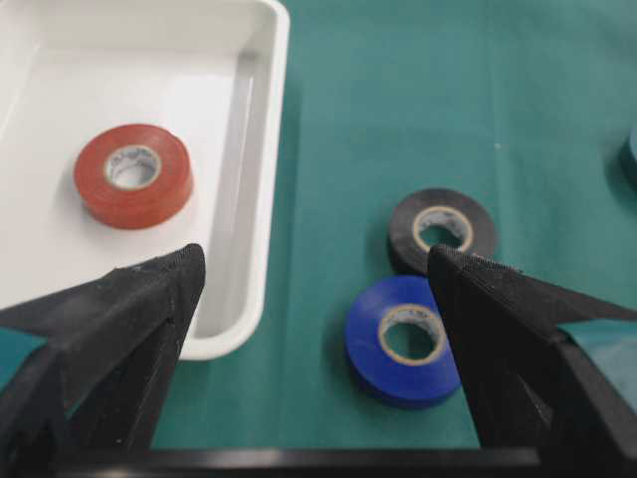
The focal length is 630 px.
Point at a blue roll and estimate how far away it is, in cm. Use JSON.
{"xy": [405, 382], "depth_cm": 34.2}
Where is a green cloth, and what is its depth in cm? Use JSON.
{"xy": [501, 102], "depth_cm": 48.3}
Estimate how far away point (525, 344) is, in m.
0.106
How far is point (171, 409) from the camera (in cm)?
35.2
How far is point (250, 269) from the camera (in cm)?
35.3
